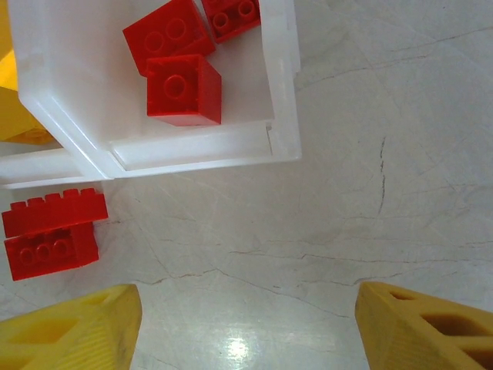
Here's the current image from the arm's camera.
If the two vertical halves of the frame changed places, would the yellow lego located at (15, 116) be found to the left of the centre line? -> No
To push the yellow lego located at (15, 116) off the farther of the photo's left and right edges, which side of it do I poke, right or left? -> Left
